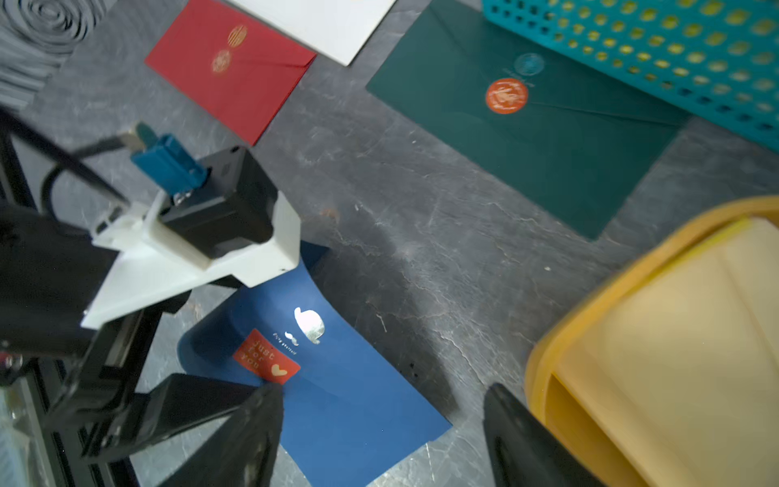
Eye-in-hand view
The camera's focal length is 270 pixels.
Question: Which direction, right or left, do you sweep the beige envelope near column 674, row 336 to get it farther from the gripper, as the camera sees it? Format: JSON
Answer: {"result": "right"}

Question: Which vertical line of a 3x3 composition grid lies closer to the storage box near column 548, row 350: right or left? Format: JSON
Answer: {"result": "right"}

